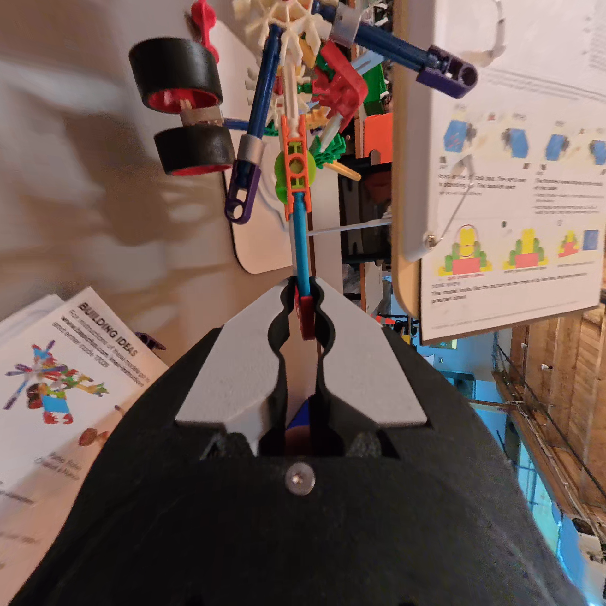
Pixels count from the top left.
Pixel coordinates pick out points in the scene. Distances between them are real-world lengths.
Euclidean distance point (527, 78) to point (32, 273) ... 15.9 inches
closer to viewer point (513, 6) vs point (567, 82) ... point (513, 6)
camera-to-point (213, 165) distance ... 5.5 inches
point (342, 219) camera distance ... 55.0 inches
